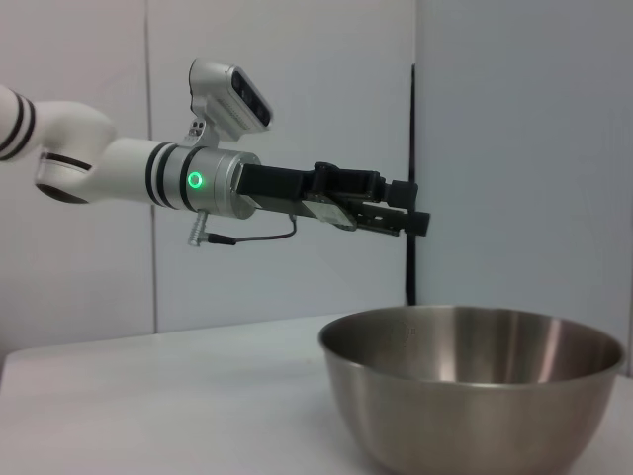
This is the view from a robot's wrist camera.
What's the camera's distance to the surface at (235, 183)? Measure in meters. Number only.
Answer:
0.499
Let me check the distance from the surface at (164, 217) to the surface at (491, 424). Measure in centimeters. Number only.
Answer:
54.4
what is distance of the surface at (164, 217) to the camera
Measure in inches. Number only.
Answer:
31.0
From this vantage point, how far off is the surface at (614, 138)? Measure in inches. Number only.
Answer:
24.9
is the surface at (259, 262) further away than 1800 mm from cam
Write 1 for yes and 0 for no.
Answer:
0
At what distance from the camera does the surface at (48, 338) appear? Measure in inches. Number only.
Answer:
29.3
